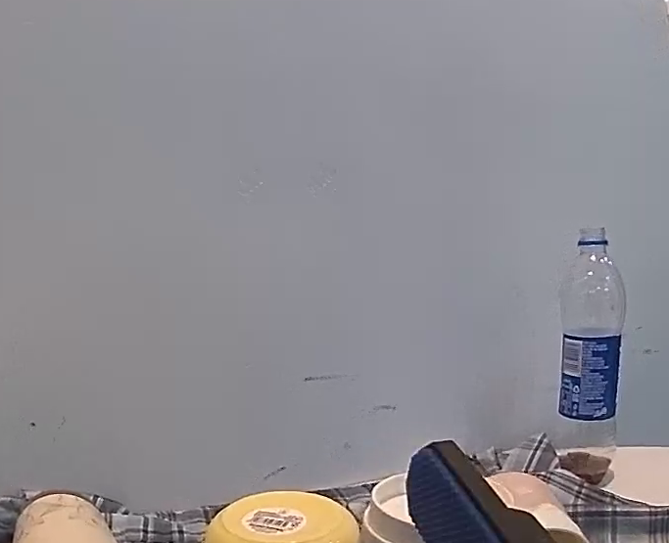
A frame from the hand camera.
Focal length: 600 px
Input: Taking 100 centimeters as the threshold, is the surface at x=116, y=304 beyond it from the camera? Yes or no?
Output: no
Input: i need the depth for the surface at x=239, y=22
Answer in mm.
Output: From the lens, the surface at x=239, y=22 is about 497 millimeters away.
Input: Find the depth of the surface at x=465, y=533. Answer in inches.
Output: The depth of the surface at x=465, y=533 is 3.9 inches.
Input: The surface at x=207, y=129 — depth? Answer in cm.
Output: The surface at x=207, y=129 appears at a camera distance of 48.8 centimeters.
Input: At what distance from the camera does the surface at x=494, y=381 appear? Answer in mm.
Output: The surface at x=494, y=381 appears at a camera distance of 634 millimeters.
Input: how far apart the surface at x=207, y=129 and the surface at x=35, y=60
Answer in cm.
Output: As the crow flies, the surface at x=207, y=129 to the surface at x=35, y=60 is 15.6 centimeters.
